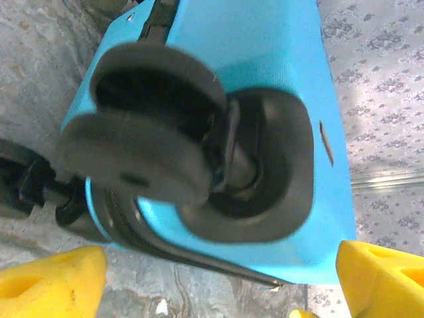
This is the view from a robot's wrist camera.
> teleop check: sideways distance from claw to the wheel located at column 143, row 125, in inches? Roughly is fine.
left 1 inch
